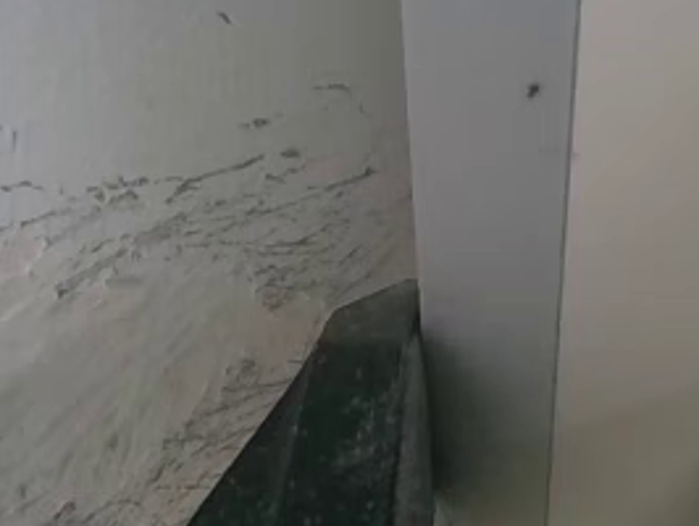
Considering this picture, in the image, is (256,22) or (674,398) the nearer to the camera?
(674,398)

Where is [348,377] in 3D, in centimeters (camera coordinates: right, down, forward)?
(0.0, 0.8, 7.8)

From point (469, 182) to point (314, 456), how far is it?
0.071 feet

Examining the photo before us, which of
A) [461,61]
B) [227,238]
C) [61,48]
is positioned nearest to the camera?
[461,61]

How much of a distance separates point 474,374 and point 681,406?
1.6cm

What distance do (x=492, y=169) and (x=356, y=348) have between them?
19 millimetres

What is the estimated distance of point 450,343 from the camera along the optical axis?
0.08 metres

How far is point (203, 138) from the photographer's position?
0.11 meters

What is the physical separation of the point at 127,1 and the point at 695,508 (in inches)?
2.61

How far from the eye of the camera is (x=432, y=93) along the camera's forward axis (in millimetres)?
70

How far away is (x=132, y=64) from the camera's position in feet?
0.32

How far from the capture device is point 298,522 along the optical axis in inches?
2.67

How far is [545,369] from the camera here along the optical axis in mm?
78

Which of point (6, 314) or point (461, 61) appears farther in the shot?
point (6, 314)

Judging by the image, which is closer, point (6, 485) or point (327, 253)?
point (6, 485)

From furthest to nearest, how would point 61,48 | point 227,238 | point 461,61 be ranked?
point 227,238, point 61,48, point 461,61

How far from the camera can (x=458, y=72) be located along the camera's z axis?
6.8 cm

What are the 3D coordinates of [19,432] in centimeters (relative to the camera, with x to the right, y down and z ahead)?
(-3.2, 1.6, 10.8)

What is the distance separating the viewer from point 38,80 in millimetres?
92

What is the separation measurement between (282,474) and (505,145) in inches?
1.05

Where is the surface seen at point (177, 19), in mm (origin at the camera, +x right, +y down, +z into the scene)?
(-16, -23, 100)

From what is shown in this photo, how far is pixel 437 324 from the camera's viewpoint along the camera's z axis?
0.261 feet
